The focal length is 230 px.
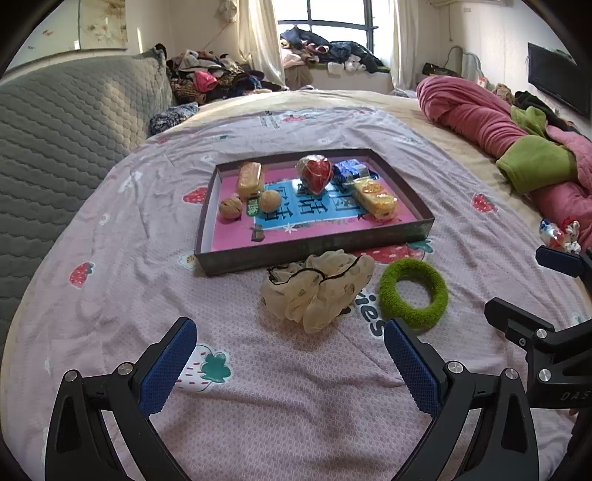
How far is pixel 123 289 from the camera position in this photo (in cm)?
23.6

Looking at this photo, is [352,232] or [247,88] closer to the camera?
[352,232]

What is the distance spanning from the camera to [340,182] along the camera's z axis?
1.192ft

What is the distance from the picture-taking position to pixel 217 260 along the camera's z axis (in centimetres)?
24.8

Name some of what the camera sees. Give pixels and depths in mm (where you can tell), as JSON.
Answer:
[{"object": "cream scrunchie", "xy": [315, 292], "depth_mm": 179}, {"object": "shallow dark tray", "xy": [315, 247], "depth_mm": 256}, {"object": "pink strawberry-print sheet", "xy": [111, 229], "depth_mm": 327}, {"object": "green hair ring", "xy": [414, 294]}]

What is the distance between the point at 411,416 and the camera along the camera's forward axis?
0.420ft

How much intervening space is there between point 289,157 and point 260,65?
2181 millimetres

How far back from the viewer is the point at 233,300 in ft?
0.754

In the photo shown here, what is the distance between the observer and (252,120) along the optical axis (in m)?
0.671

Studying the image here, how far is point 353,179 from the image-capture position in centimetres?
34.8

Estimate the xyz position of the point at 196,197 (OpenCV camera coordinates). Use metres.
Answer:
(-0.170, -0.099, 0.372)

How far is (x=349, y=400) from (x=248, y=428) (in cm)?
8.3

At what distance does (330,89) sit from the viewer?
7.221 ft

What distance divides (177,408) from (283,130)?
2.062 feet

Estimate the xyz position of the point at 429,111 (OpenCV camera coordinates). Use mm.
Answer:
(567, -588, 687)

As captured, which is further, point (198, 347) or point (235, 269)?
point (235, 269)

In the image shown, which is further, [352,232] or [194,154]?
[194,154]

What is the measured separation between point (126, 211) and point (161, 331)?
309 millimetres
